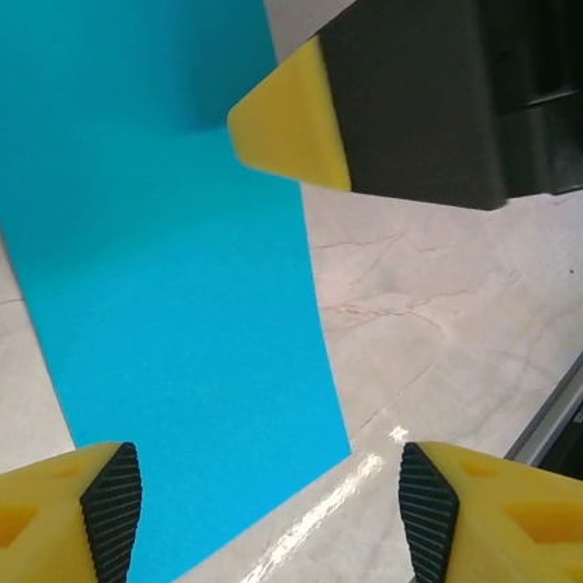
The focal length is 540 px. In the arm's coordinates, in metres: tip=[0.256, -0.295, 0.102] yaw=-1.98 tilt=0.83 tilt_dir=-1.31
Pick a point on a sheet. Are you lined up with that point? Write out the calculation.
Sheet: at (150, 250)
Going straight down, the gripper lands at: (77, 391)
Offset right in the picture ≈ 0.023 m
Offset up in the picture ≈ 0.042 m
Picture right, in the arm's axes = (cos(yaw), sin(yaw)) = (cos(-1.98), sin(-1.98)) = (-0.398, -0.917)
Picture up, in the arm's axes = (-sin(yaw), cos(yaw)) = (0.917, -0.398)
Move = offset right × picture right + offset up × picture up = 0.023 × (-0.398, -0.917) + 0.042 × (0.917, -0.398) = (0.029, -0.038) m
Target = tip + move = (0.256, -0.295) + (0.029, -0.038) = (0.285, -0.333) m
Distance to move = √(0.029² + (-0.038)²) = 0.048 m
Lined up (within 0.02 m)? 0.048 ≥ 0.02, so no
